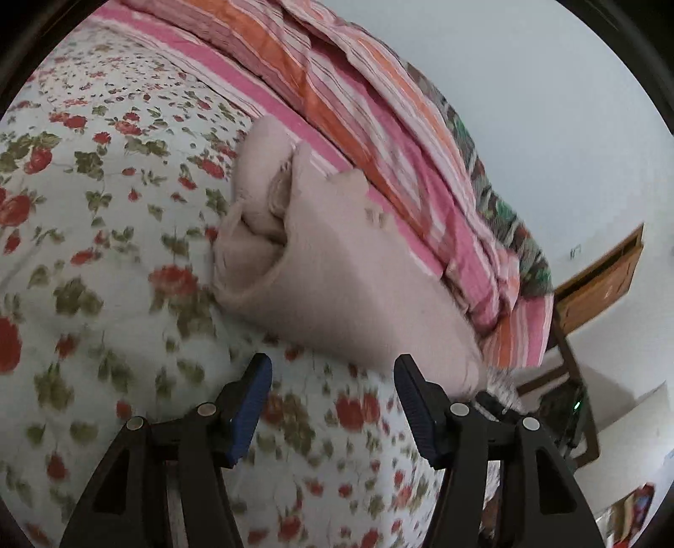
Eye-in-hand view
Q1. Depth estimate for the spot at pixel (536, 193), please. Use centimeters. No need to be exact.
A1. It's 68 centimeters away.

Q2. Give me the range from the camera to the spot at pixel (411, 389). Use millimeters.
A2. Depth: 93 millimeters.

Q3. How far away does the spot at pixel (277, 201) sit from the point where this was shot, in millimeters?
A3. That's 151 millimeters.

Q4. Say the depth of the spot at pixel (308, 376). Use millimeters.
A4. I'd estimate 127 millimeters.

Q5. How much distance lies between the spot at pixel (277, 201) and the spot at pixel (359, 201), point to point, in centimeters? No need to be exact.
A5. Just about 20 centimeters.

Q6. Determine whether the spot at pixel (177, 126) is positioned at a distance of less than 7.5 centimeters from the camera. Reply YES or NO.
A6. NO

